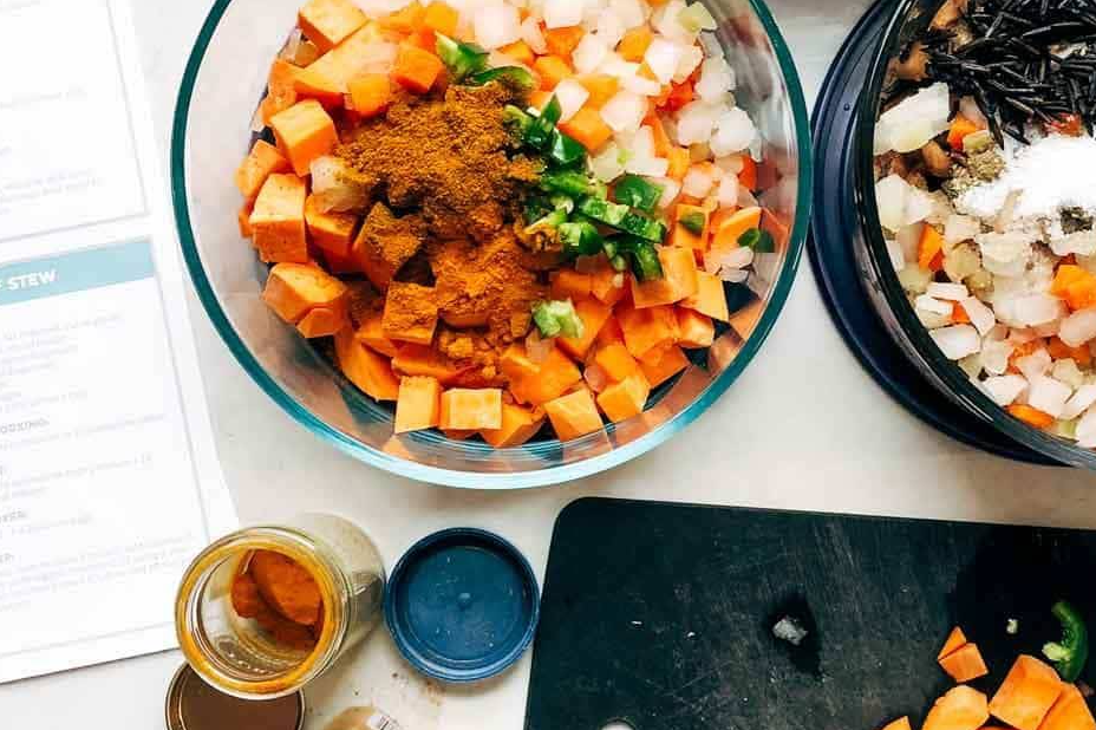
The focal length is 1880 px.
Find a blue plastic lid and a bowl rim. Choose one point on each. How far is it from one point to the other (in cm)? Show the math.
Blue plastic lid: at (462, 605), depth ≈ 65.0 cm
Bowl rim: at (555, 467), depth ≈ 62.1 cm
Offset in the image plane ≈ 5.9 cm
Depth offset = 65.0 − 62.1 = 2.9 cm
Straight-line distance = √(offset in the image plane² + depth offset²) = √(5.9² + 2.9²) = 6.6 cm
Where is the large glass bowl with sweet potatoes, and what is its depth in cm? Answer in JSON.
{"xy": [613, 248], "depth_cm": 59.5}
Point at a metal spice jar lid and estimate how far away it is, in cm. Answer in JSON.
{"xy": [229, 728], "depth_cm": 63.5}
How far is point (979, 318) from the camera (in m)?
0.611
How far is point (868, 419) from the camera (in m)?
0.671
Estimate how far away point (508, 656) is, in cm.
64.5
